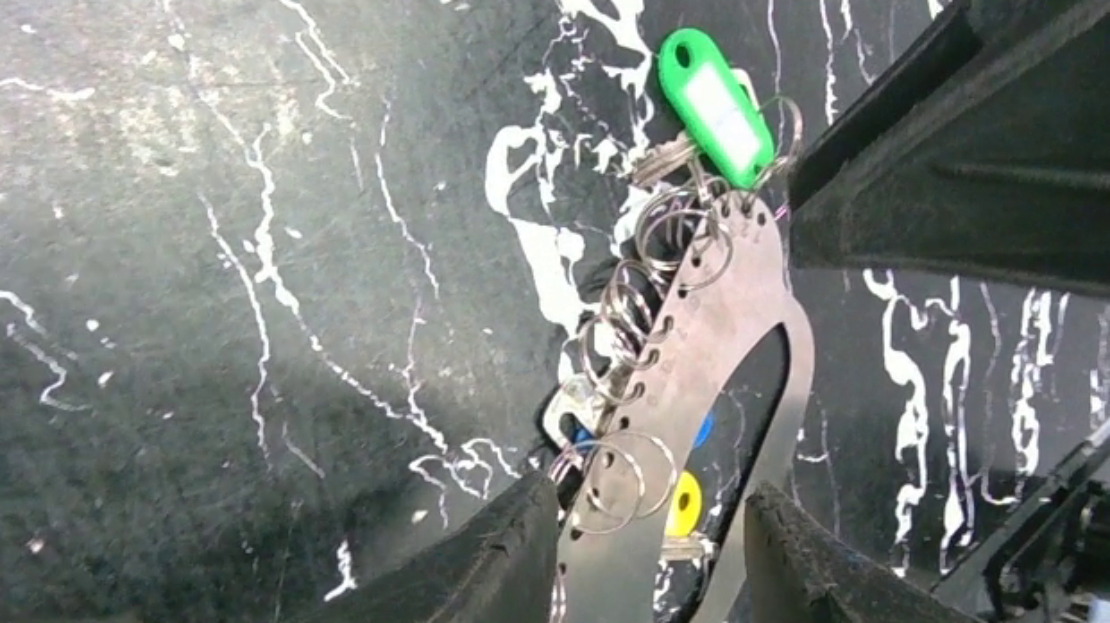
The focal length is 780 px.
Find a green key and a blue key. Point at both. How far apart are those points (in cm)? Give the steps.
Green key: at (715, 106), depth ≈ 21.1 cm
Blue key: at (704, 432), depth ≈ 22.9 cm
Gap across the image ≈ 9.0 cm
Depth gap = 22.9 - 21.1 = 1.8 cm
Total distance = √(gap across the image² + depth gap²) = √(9.0² + 1.8²) = 9.2 cm
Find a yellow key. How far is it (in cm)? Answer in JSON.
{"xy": [683, 500], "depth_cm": 22.7}
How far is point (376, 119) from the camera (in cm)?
15.6
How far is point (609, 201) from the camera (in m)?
0.198
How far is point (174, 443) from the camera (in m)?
0.139
